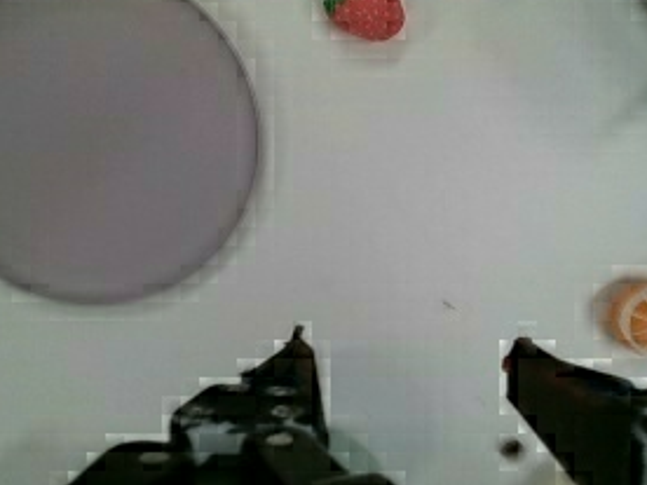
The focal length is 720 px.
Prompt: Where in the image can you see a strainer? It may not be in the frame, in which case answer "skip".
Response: skip

Prompt: Locate the round grey plate with one point. It may not be in the frame, in which case answer "skip".
Response: column 87, row 130

Prompt: How far does the small red strawberry lie from the point of view of this shot? It may not be in the frame, in which case answer "skip".
Response: Roughly 20.3 inches from the viewpoint.

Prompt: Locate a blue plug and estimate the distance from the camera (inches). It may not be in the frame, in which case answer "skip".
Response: skip

Prompt: How far off is the spot at pixel column 289, row 361 from whoever took this picture?
Response: It's 5.6 inches away.

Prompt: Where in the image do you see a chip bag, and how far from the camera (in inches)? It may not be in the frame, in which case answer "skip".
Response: skip

Prompt: Under 3 inches from the camera, the spot at pixel column 289, row 453? True or false?
Response: False.

